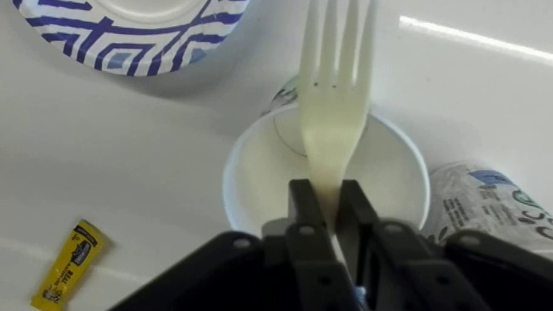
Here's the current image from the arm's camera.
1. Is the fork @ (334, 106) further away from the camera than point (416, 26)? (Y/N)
N
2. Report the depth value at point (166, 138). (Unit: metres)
0.318
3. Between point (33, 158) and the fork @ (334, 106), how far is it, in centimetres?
26.3
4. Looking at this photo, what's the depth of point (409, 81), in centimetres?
29.0
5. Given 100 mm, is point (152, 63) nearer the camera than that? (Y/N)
N
